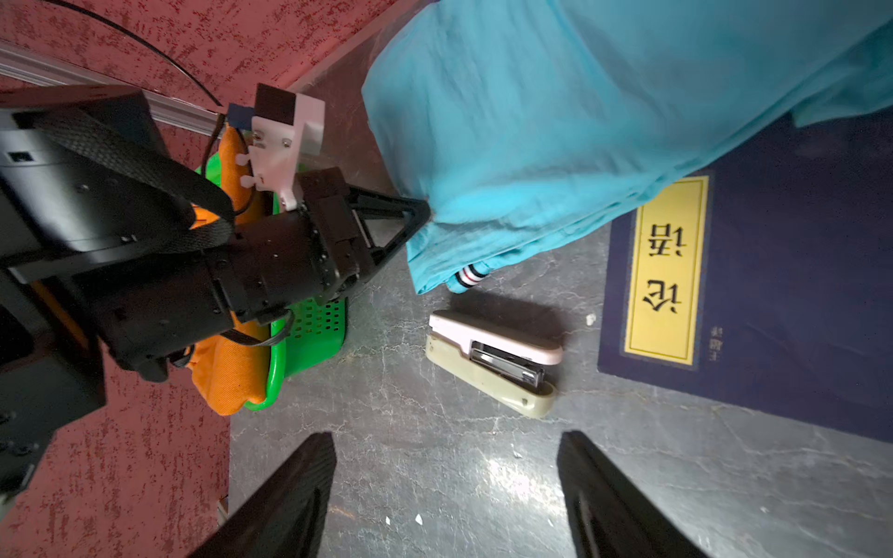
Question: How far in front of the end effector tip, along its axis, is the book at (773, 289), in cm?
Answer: 6.8 centimeters

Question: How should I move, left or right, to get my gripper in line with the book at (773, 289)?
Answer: right

